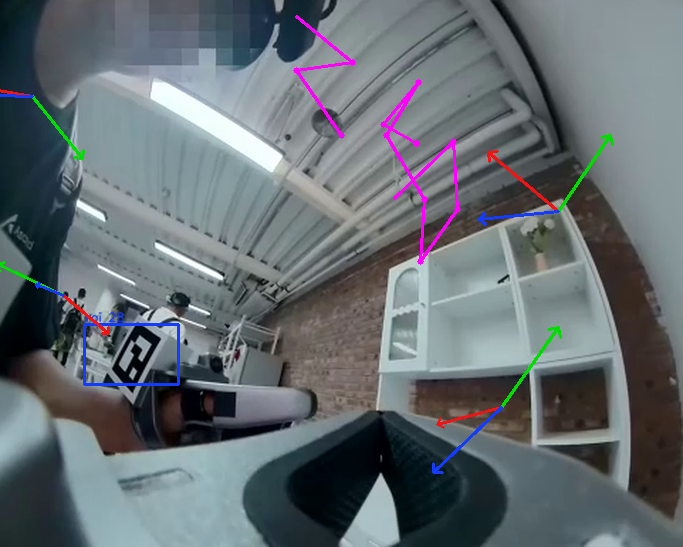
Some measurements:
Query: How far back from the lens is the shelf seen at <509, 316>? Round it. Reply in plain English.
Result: It's about 0.8 m away.
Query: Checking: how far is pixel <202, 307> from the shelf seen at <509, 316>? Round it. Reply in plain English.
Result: About 7.2 m apart.
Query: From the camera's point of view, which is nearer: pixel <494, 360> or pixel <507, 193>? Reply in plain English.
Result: Pixel <494, 360>.
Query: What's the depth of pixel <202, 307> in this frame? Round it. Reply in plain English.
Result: 6.0 m or so.
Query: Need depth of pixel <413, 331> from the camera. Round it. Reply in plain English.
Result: Approximately 1.0 m.
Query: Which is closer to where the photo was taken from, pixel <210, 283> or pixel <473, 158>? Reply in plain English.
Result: It's pixel <473, 158>.
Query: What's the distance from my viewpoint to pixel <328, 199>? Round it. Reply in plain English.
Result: It's about 2.1 m away.
